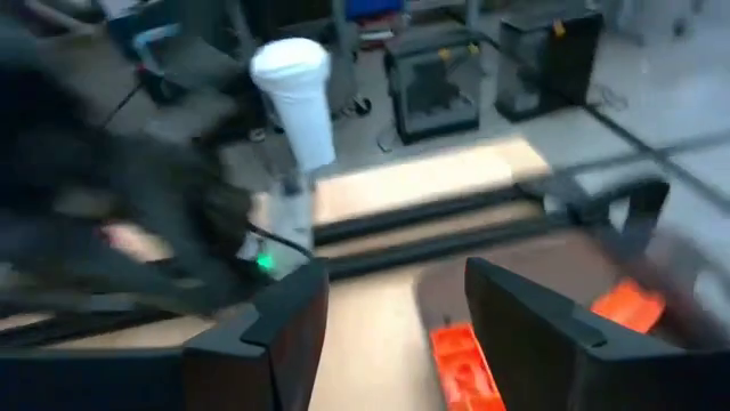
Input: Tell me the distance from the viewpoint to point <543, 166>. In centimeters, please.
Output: 43.3 cm
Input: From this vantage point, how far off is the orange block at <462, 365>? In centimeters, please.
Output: 23.1 cm
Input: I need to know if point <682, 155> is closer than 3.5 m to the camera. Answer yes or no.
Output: yes
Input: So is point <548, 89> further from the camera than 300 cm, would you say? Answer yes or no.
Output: no
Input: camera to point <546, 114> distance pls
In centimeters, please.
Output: 209.7 cm
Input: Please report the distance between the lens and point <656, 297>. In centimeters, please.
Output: 26.6 cm
